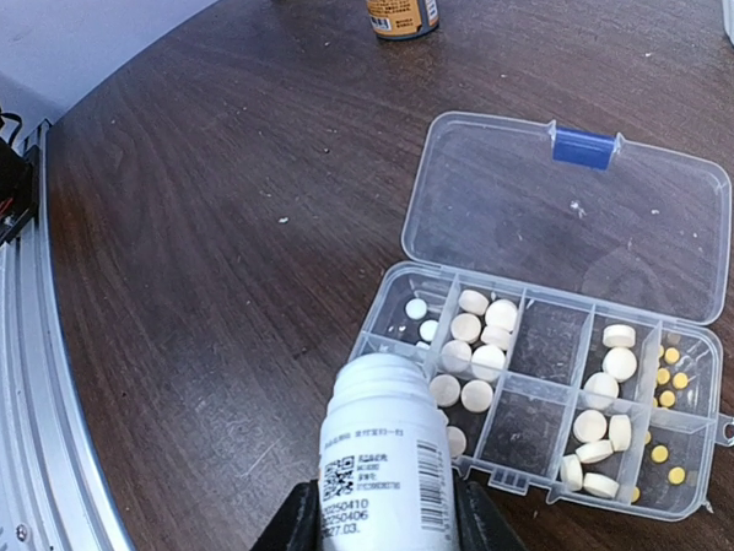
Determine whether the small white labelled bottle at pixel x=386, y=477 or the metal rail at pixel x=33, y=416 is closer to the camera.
the small white labelled bottle

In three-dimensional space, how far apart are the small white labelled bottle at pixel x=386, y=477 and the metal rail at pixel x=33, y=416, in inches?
9.6 in

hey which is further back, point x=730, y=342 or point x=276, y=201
point x=276, y=201

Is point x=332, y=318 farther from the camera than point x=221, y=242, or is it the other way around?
point x=221, y=242

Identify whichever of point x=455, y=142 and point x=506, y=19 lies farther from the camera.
point x=506, y=19

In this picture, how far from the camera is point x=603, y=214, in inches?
6.4 in

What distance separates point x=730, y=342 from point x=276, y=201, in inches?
8.9 in

